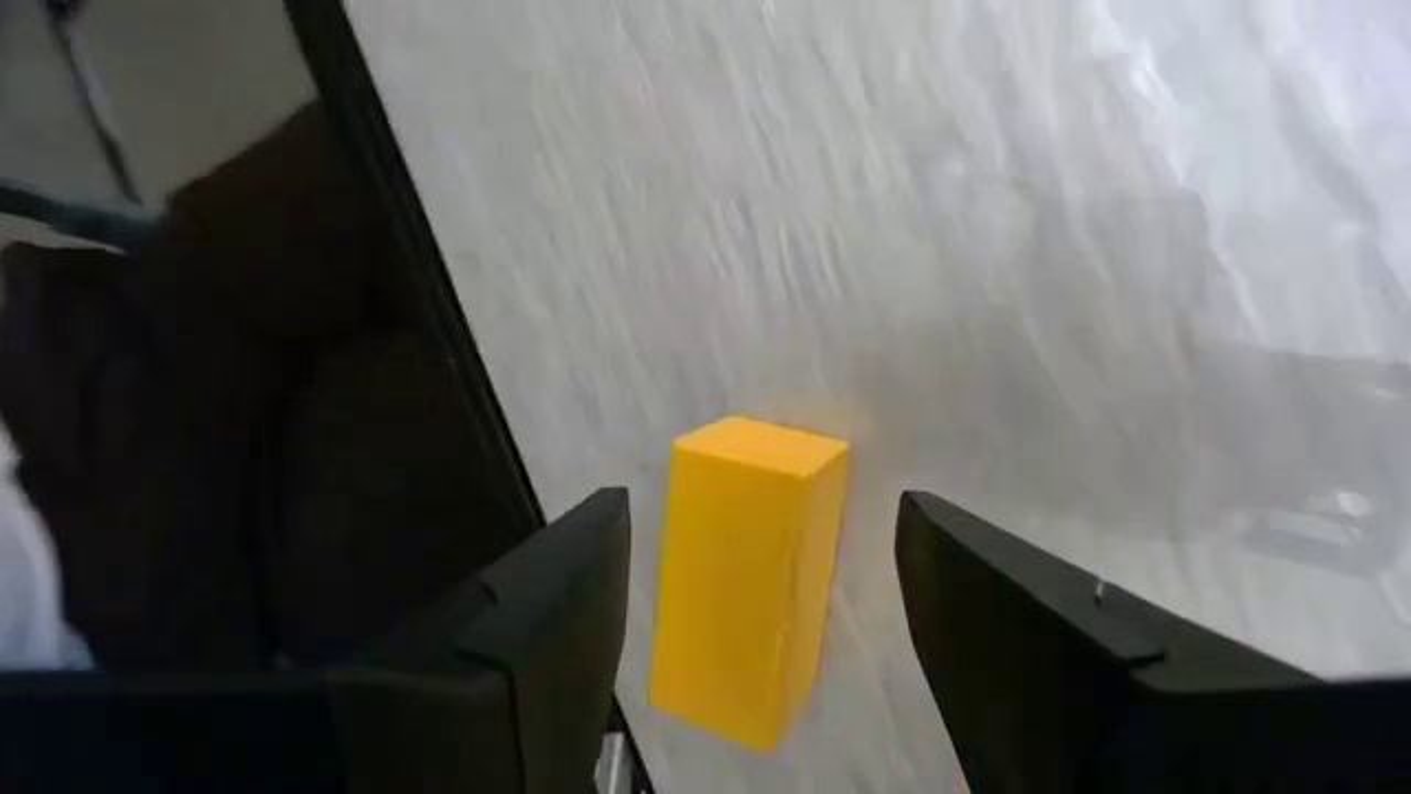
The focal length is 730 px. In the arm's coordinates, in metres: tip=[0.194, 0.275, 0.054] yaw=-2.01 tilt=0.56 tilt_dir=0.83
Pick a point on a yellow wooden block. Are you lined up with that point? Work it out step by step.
Yellow wooden block: pixel (750, 574)
Going straight down, the gripper lands at: (891, 441)
Error right in the picture ≈ -0.017 m
Error up in the picture ≈ -0.021 m
Picture right, in the arm's axes = (cos(yaw), sin(yaw)) = (cos(-2.01), sin(-2.01)) = (-0.425, -0.905)
Picture up, in the arm's axes = (-sin(yaw), cos(yaw)) = (0.905, -0.425)
Move = error right × picture right + error up × picture up = -0.017 × (-0.425, -0.905) + (-0.021) × (0.905, -0.425) = (-0.012, 0.024) m
Goal = tip + move = (0.194, 0.275) + (-0.012, 0.024) = (0.182, 0.299) m
Distance to move = √((-0.012)² + 0.024²) = 0.027 m
Lined up (within 0.02 m)? 0.027 ≥ 0.02, so no
